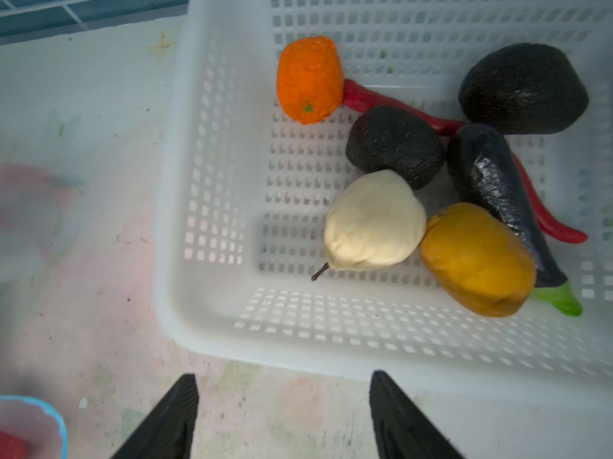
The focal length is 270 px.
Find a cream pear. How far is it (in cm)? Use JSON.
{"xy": [373, 221], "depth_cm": 18.9}
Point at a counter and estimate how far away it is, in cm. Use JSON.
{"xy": [80, 314], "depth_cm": 28.1}
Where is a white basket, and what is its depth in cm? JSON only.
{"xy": [181, 193], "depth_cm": 17.4}
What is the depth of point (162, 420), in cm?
7.1
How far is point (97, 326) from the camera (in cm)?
27.7
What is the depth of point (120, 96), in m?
0.307
